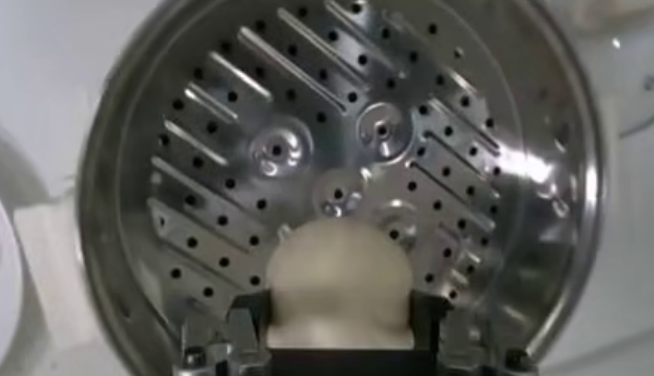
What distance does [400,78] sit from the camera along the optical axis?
325 millimetres

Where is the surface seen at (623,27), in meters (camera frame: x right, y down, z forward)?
(0.297, -0.161, 0.491)

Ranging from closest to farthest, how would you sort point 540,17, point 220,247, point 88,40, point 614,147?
1. point 540,17
2. point 220,247
3. point 88,40
4. point 614,147

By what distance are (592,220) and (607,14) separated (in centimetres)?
26.6

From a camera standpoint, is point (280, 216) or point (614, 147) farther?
point (614, 147)

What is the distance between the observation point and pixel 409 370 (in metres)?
0.155

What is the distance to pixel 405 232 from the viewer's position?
34.0cm

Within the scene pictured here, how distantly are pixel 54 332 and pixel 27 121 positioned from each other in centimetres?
22.4

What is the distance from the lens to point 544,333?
29.8cm

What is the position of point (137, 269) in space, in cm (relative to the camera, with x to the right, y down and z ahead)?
(-11.2, 4.8, 28.5)

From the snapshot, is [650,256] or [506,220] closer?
[506,220]

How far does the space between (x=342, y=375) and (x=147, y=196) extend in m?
0.190

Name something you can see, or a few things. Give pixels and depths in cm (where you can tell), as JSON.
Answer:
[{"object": "perforated basket", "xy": [341, 158], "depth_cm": 32.1}, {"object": "bun", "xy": [336, 284]}]

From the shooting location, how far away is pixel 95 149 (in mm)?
236

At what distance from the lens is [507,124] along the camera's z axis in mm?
343

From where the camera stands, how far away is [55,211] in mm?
241

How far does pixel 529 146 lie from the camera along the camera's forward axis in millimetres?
340

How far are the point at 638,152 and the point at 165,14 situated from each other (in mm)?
534
